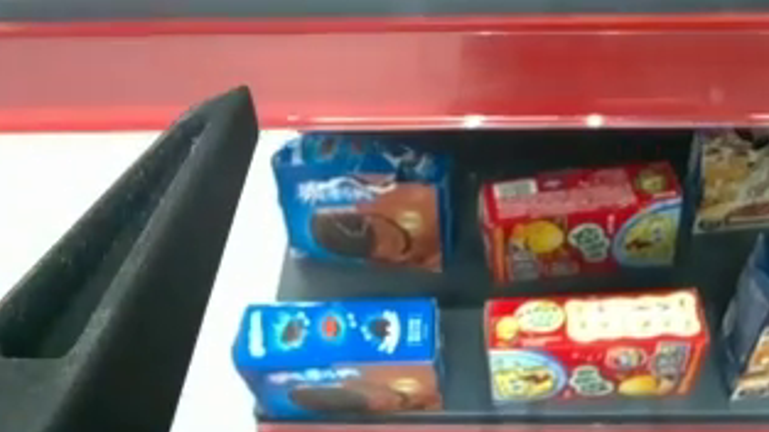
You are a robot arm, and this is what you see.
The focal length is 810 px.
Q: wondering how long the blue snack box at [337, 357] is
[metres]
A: Maybe 0.132 m.
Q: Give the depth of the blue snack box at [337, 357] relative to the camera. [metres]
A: The depth is 0.520 m.
